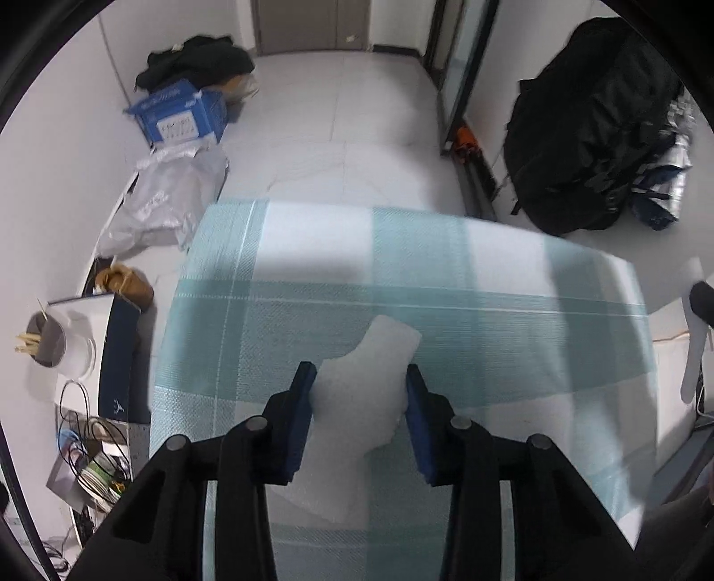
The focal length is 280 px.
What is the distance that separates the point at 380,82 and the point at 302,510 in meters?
1.625

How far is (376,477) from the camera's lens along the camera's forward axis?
0.124m

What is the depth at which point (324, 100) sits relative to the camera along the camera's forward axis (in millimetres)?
977

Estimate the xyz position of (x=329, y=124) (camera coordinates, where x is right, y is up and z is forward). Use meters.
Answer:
(-0.100, 0.693, 0.889)

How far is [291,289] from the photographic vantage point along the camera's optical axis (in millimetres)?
160

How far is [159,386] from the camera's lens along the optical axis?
0.132 metres

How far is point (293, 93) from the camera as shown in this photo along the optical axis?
3.318 feet

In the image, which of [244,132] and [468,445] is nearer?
[468,445]

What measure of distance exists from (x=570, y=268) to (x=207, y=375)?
0.280 meters

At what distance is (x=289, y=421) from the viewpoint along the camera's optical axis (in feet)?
0.251

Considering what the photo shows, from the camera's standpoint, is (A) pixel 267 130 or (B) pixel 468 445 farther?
(A) pixel 267 130

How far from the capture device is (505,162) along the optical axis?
438 mm

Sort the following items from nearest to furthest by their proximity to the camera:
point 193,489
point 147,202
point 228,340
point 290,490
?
point 193,489
point 290,490
point 228,340
point 147,202

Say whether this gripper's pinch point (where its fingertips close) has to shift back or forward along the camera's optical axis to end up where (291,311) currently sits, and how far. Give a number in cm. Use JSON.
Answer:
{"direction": "forward", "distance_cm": 2.5}

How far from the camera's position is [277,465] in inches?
2.46

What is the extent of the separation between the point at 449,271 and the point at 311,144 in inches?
34.26

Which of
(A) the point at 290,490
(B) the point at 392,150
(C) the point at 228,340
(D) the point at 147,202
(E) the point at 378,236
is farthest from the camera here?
(B) the point at 392,150

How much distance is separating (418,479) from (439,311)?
0.323ft

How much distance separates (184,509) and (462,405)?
0.463 feet

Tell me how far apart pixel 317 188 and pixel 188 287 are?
0.667m

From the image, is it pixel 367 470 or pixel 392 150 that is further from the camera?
pixel 392 150

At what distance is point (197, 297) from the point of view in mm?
155

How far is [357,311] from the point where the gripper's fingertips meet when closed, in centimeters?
4.1

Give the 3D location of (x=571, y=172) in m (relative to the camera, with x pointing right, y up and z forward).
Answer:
(0.300, 0.183, 0.259)

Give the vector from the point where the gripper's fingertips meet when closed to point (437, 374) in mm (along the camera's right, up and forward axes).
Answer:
(46, -4, 16)

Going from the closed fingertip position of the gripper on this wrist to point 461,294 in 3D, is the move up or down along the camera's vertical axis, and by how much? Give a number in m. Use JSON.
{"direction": "up", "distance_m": 0.041}

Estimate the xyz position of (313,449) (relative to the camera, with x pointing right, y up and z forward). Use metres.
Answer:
(-0.022, -0.075, 0.127)
